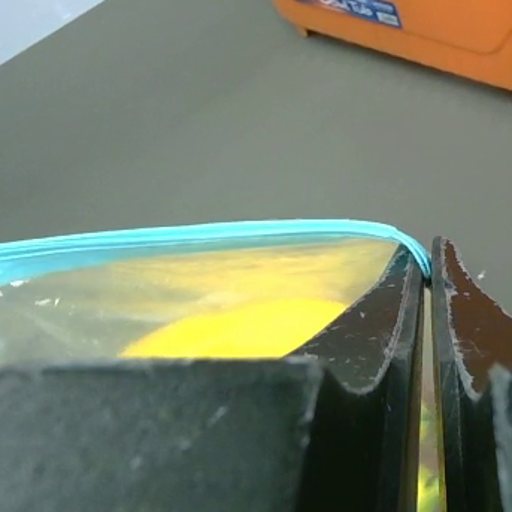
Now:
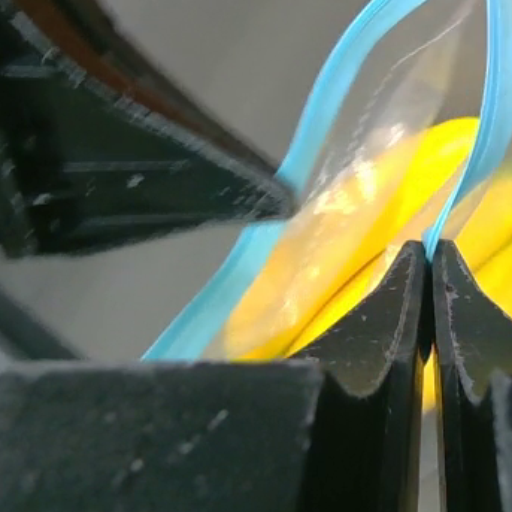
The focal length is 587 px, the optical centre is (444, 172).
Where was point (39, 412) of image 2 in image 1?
on the gripper
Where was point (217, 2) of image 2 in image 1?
[228, 60]
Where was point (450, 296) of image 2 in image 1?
on the gripper
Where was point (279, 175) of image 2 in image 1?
moved
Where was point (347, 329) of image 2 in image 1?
on the gripper
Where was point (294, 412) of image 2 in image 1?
on the gripper
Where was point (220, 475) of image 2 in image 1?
on the gripper
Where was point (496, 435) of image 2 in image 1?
on the gripper
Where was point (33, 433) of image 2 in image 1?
on the gripper
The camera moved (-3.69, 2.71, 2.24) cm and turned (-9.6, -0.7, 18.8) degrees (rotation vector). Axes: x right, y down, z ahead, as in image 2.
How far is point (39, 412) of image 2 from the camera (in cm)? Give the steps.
Match in image 1: it moves with the camera, so can't triangulate
Depth ≈ 3.2 cm
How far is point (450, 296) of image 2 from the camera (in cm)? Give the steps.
Match in image 1: it moves with the camera, so can't triangulate
Depth ≈ 10.4 cm
